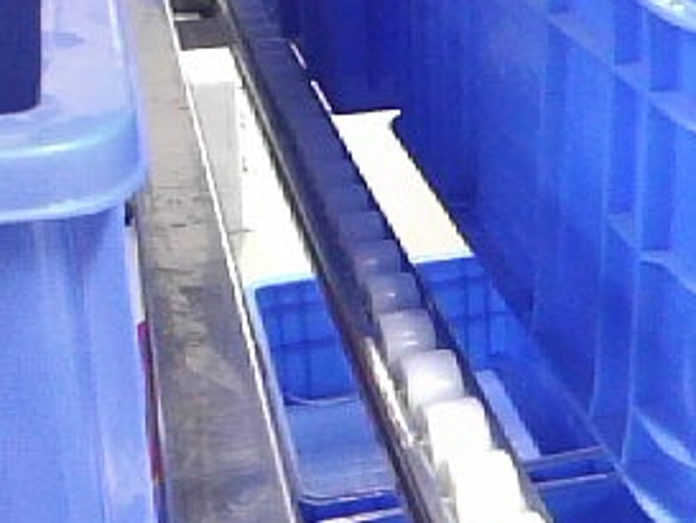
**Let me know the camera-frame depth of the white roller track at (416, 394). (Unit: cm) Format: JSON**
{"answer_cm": 44}

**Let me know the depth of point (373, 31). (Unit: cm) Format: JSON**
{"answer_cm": 73}

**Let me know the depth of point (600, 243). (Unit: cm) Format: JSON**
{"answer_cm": 42}

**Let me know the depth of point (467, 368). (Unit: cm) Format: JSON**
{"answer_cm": 46}

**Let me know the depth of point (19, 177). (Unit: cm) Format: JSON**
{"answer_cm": 24}

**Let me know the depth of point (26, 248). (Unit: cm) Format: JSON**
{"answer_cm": 25}

